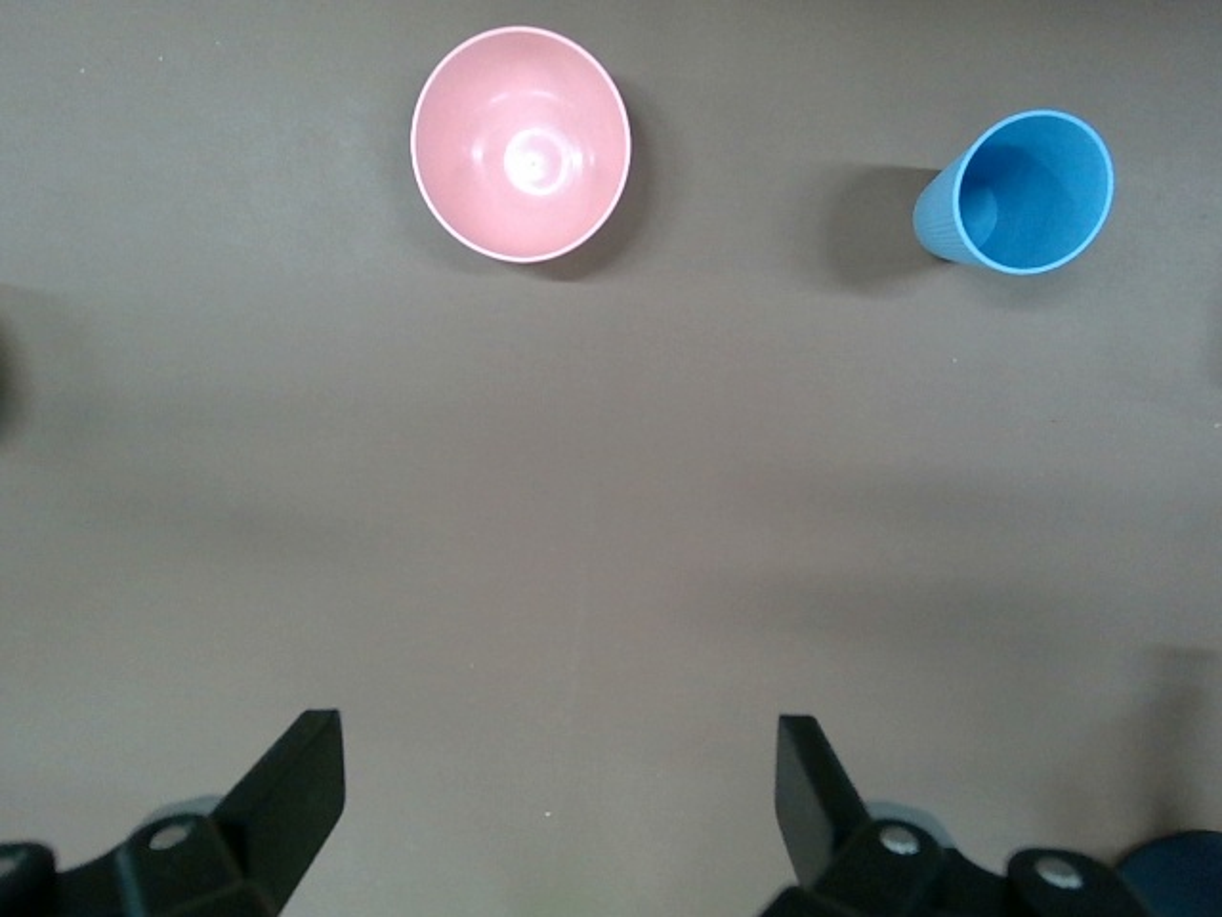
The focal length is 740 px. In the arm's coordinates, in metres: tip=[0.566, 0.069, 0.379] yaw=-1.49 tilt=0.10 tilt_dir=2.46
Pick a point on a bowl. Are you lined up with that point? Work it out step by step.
Bowl: pixel (520, 123)
Where the gripper would land: (630, 445)
Gap right in the picture ≈ -0.071 m
Gap up in the picture ≈ 0.219 m
Picture right, in the arm's axes = (cos(yaw), sin(yaw)) = (cos(-1.49), sin(-1.49)) = (0.081, -0.997)
Picture up, in the arm's axes = (-sin(yaw), cos(yaw)) = (0.997, 0.081)
Move = gap right × picture right + gap up × picture up = -0.071 × (0.081, -0.997) + 0.219 × (0.997, 0.081) = (0.213, 0.089) m
Goal = tip + move = (0.566, 0.069) + (0.213, 0.089) = (0.779, 0.158) m
Length of the move = √(0.213² + 0.089²) = 0.231 m
Lined up (within 0.02 m)? 0.231 ≥ 0.02, so no
